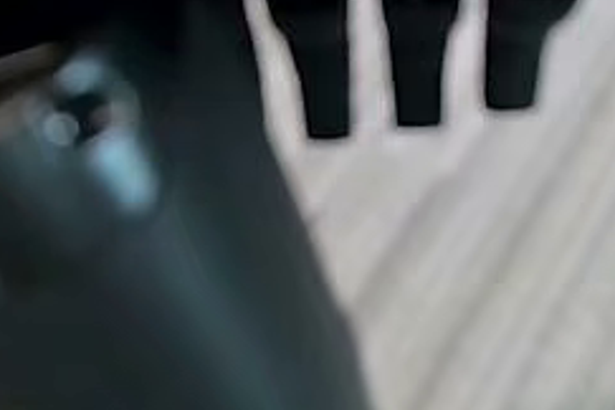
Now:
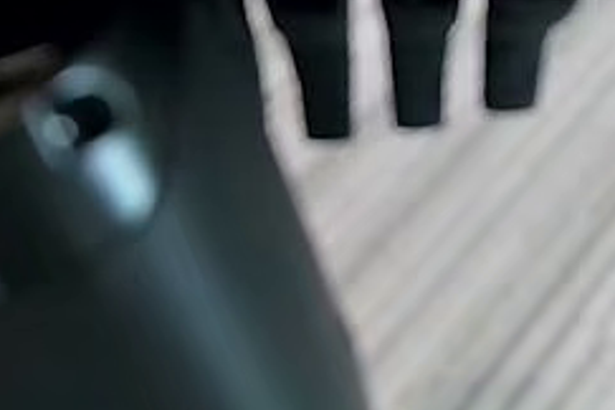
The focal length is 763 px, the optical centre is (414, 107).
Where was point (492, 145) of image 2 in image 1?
[545, 226]
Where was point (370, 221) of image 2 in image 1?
[439, 331]
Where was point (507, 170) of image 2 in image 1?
[567, 254]
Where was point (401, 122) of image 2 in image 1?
on the gripper
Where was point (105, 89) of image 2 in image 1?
on the gripper
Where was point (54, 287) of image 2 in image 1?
on the gripper
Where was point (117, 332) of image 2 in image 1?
on the gripper
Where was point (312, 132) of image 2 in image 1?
on the gripper
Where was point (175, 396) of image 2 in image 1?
on the gripper
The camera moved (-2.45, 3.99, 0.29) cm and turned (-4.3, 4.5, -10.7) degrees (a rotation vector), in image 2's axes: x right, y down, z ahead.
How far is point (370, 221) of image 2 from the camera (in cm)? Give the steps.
Same point in image 1: (439, 331)
Lens distortion: small
With the camera's turn undone = (439, 331) rotated by (4.3, -4.5, 10.7) degrees = (343, 266)
Shift in y = 266 − 221 = 45 px
Pixels from centre = 266 − 107 = 159 px
Depth = (focal length × move down − pixels from centre × move ahead) ÷ shift = (763 × 3.99 − 159 × 0.29) ÷ 45 = (3044.37 − 46.11) ÷ 45 = 2998.26 ÷ 45 = 66.6 cm
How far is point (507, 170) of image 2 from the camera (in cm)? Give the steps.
Same point in image 1: (567, 254)
Lens distortion: small
With the camera's turn undone = (567, 254) rotated by (4.3, -4.5, 10.7) degrees = (480, 214)
Shift in y = 214 − 170 = 44 px
Pixels from centre = 214 − 107 = 107 px
Depth = (focal length × move down − pixels from centre × move ahead) ÷ shift = (763 × 3.99 − 107 × 0.29) ÷ 44 = (3044.37 − 31.03) ÷ 44 = 3013.34 ÷ 44 = 68.5 cm
